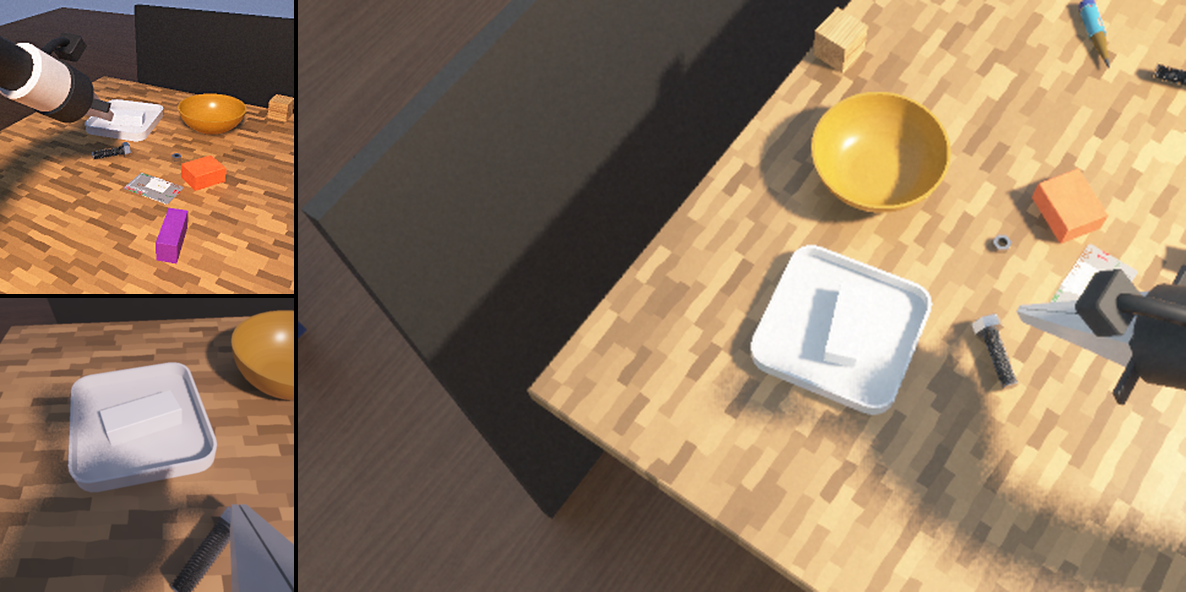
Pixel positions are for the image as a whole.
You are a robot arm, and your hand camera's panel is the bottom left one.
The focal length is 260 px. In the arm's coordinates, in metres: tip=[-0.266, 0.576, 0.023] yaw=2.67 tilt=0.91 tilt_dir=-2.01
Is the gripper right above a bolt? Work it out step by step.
Bolt: pixel (205, 553)
Spot straight below the gripper: (219, 551)
Offset right in the image ≈ -0.010 m
Offset up in the image ≈ -0.002 m
Image right, in the arm's axes = (cos(yaw), sin(yaw)) = (cos(2.67), sin(2.67)) = (-0.891, 0.454)
Image up, in the arm's axes = (-sin(yaw), cos(yaw)) = (-0.454, -0.891)
Move = offset right × image right + offset up × image up = -0.010 × (-0.891, 0.454) + (-0.002) × (-0.454, -0.891) = (0.010, -0.003) m
Target = tip + move = (-0.266, 0.576) + (0.010, -0.003) = (-0.256, 0.573) m
Distance to move = √(0.010² + (-0.003)²) = 0.010 m
Lined up (within 0.02 m)? 0.010 < 0.02, so yes
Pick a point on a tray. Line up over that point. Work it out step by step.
Tray: pixel (143, 450)
Spot straight below the gripper: (219, 551)
Offset right in the image ≈ -0.060 m
Offset up in the image ≈ 0.100 m
Image right, in the arm's axes = (cos(yaw), sin(yaw)) = (cos(2.67), sin(2.67)) = (-0.891, 0.454)
Image up, in the arm's axes = (-sin(yaw), cos(yaw)) = (-0.454, -0.891)
Move = offset right × image right + offset up × image up = -0.060 × (-0.891, 0.454) + 0.100 × (-0.454, -0.891) = (0.008, -0.116) m
Target = tip + move = (-0.266, 0.576) + (0.008, -0.116) = (-0.258, 0.460) m
Distance to move = √(0.008² + (-0.116)²) = 0.116 m
Lined up before the move (within 0.02 m)? 0.116 ≥ 0.02, so no
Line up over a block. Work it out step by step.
Block: pixel (141, 417)
Spot straight below the gripper: (219, 551)
Offset right in the image ≈ -0.060 m
Offset up in the image ≈ 0.121 m
Image right, in the arm's axes = (cos(yaw), sin(yaw)) = (cos(2.67), sin(2.67)) = (-0.891, 0.454)
Image up, in the arm's axes = (-sin(yaw), cos(yaw)) = (-0.454, -0.891)
Move = offset right × image right + offset up × image up = -0.060 × (-0.891, 0.454) + 0.121 × (-0.454, -0.891) = (-0.001, -0.135) m
Target = tip + move = (-0.266, 0.576) + (-0.001, -0.135) = (-0.267, 0.441) m
Distance to move = √((-0.001)² + (-0.135)²) = 0.135 m
Lined up before the move (within 0.02 m)? 0.135 ≥ 0.02, so no
